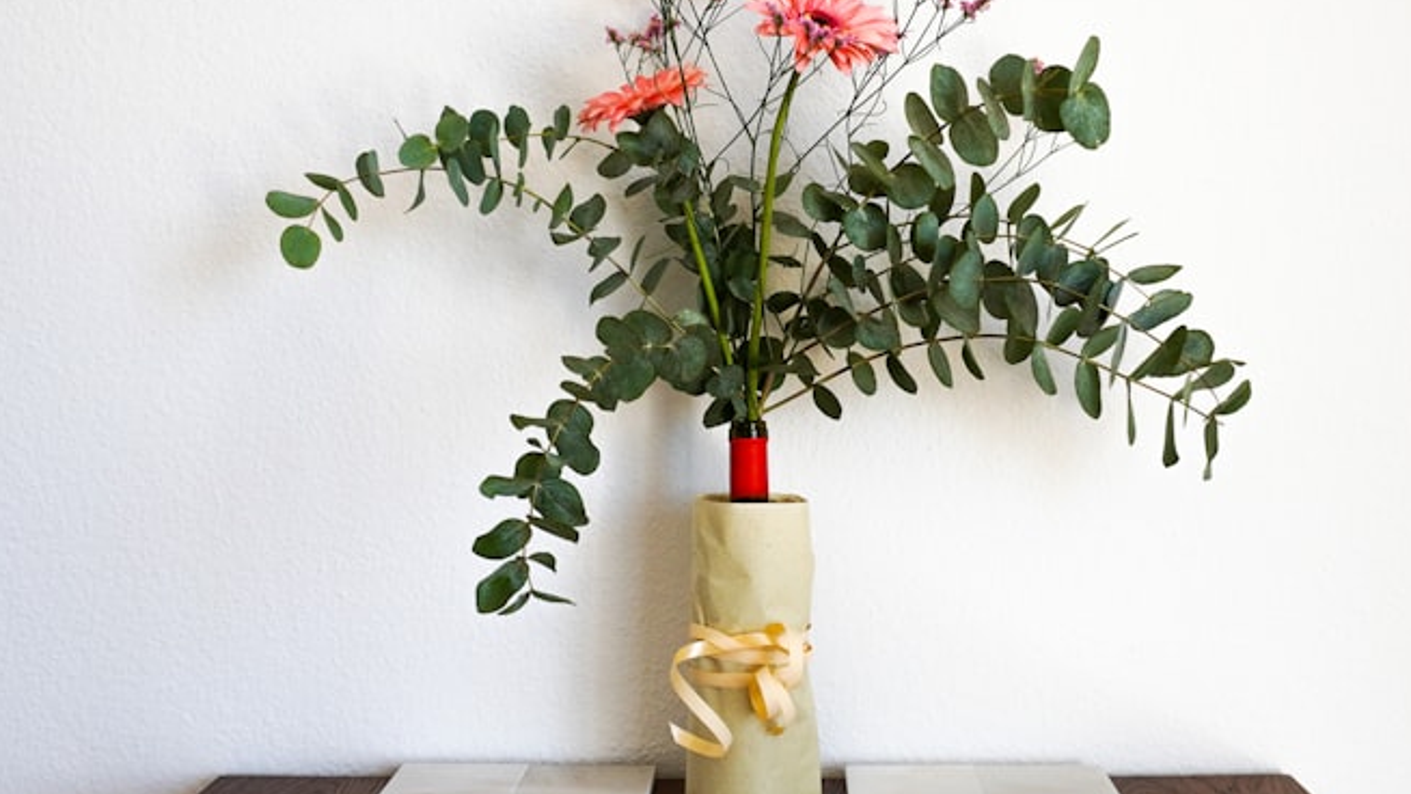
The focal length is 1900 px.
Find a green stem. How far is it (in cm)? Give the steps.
Position in the image: (764, 255)
Edge pixels: (751, 419), (799, 70)
Size in the image = √((799 − 751)² + (419 − 70)²) = 352 px
Real size ≈ 25.8 cm
Depth = focal length × real size / size in the image = 1900 × 25.8 / 352 = 139.3 cm
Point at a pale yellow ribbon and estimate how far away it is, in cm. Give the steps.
Position in the image: (738, 672)
Edge pixels: (667, 728), (807, 635)
Size in the image = √((807 − 667)² + (728 − 635)²) = 168 px
Real size ≈ 11.9 cm
Depth = focal length × real size / size in the image = 1900 × 11.9 / 168 = 134.6 cm
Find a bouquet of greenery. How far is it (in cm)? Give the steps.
Position in the image: (803, 212)
Edge pixels: (268, 203), (1174, 272)
Size in the image = √((1174 − 268)² + (272 − 203)²) = 909 px
Real size ≈ 67.2 cm
Depth = focal length × real size / size in the image = 1900 × 67.2 / 909 = 140.5 cm
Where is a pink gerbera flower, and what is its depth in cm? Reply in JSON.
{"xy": [820, 18], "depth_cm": 132.5}
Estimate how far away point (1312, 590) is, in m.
1.501
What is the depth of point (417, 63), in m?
1.513
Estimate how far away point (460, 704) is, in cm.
150.6
